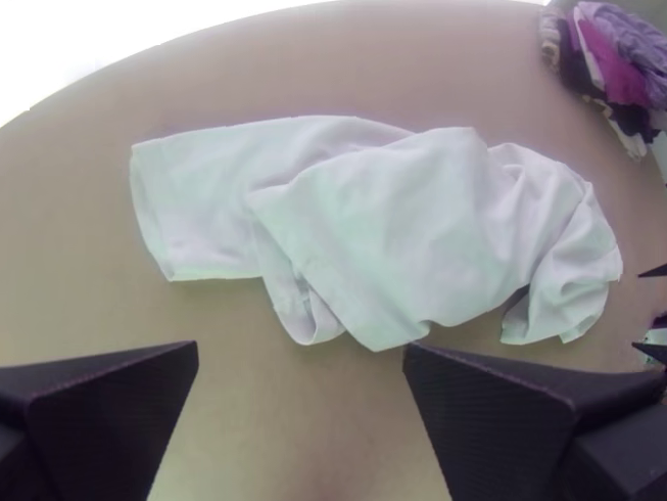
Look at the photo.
the shirt at pixel (405, 226) observed depth - 288 millimeters
the spot at pixel (294, 251) depth value - 319 millimeters
Euclidean the shirt at pixel (405, 226)–the spot at pixel (234, 122) - 217 millimeters
